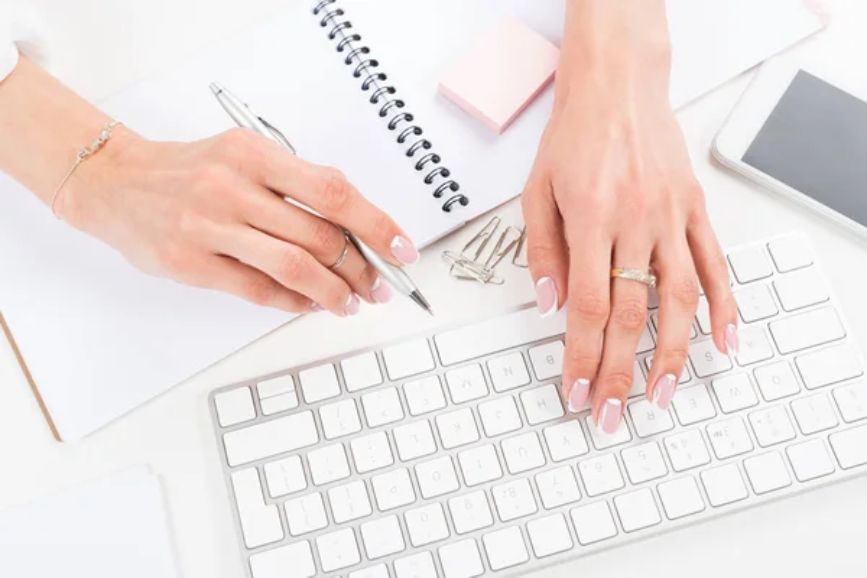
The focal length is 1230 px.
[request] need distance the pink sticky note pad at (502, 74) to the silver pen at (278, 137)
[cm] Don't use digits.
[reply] eleven centimetres
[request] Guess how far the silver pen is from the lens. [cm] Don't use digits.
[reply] fifty-four centimetres
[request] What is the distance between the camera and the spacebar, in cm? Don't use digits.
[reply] fifty-three centimetres
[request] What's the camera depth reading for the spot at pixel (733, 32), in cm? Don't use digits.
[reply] fifty-nine centimetres
